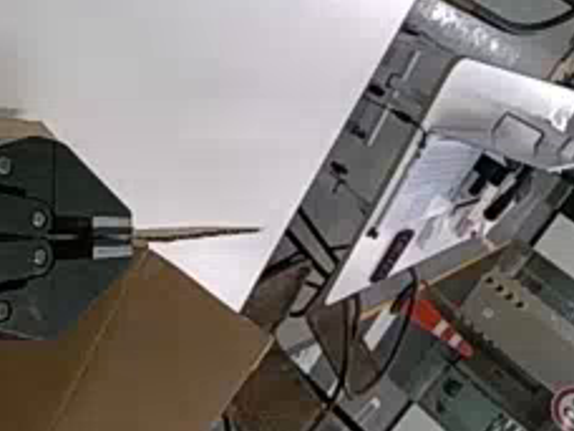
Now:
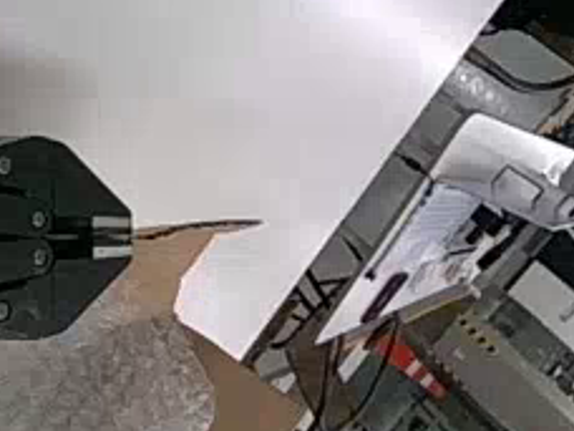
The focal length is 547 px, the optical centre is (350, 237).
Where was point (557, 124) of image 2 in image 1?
[569, 71]
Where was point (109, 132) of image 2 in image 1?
[50, 90]
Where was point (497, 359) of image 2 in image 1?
[526, 314]
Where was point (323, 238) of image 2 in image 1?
[301, 190]
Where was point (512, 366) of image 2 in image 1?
[542, 321]
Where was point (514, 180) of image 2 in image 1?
[515, 127]
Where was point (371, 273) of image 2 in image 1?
[373, 231]
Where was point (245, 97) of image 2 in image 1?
[188, 47]
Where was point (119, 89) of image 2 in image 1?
[52, 46]
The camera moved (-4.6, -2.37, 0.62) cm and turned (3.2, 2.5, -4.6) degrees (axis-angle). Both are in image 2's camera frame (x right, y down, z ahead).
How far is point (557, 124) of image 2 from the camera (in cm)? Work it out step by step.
Match in image 1: (569, 71)
Lens distortion: small
Corrected for the turn = (569, 71) rotated by (-3.2, -2.5, 4.6) degrees = (550, 123)
Disparity in x = 550 - 557 = -7 px, too small to triangulate
Depth by eye: about 445.5 cm
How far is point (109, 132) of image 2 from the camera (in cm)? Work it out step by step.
Match in image 1: (50, 90)
Lens distortion: small
Corrected for the turn = (50, 90) rotated by (-3.2, -2.5, 4.6) degrees = (35, 94)
Disparity in x = 35 - 109 = -74 px
Pixels from centre = 35 - 350 = -315 px
Depth = (focal length * move right - pixels from centre * move ahead) / disparity = (547 * (-4.6) - (-315) * 0.62) / (-74) = (-2516.2 - (-195.3)) / (-74) = -2320.9 / (-74) = 31.4 cm
